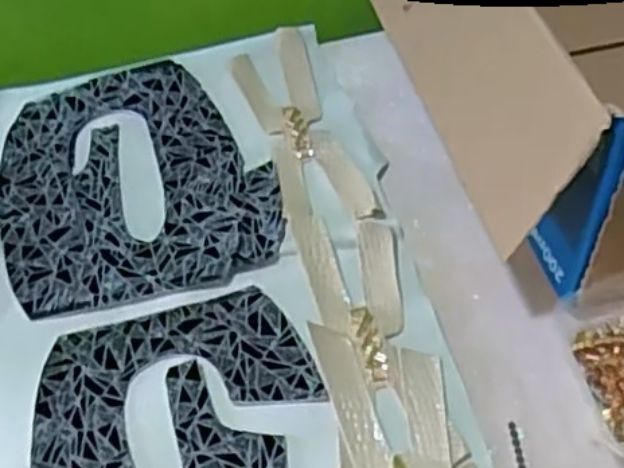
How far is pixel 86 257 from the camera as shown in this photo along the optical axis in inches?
23.78

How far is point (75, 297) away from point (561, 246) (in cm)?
33.7

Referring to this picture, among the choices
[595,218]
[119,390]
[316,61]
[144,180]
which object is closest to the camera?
[595,218]

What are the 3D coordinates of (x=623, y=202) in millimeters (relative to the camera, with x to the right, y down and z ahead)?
(177, -18, 465)

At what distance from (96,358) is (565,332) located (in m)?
0.318

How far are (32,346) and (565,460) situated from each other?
356 millimetres

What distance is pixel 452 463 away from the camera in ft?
1.665

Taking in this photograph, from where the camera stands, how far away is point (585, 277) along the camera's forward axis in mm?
526

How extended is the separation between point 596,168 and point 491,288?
140 mm

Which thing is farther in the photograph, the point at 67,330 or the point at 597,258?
the point at 67,330

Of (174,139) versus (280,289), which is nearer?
(280,289)

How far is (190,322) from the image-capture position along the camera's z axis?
0.571 m

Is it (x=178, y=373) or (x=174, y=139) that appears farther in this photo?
(x=174, y=139)

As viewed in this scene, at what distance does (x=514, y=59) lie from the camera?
22.78 inches

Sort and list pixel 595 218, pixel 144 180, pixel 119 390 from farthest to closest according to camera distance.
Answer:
pixel 144 180 > pixel 119 390 > pixel 595 218

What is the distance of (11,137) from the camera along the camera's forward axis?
0.685 meters

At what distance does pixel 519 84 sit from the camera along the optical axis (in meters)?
0.579

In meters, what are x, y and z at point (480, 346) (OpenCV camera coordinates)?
(0.114, 0.076, 0.554)

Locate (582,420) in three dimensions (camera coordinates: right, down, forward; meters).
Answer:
(0.171, 0.117, 0.517)

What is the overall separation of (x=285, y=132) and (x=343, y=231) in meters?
0.114

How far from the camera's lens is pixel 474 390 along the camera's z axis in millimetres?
536

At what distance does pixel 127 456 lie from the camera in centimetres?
51.4

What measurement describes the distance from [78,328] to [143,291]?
5.1cm
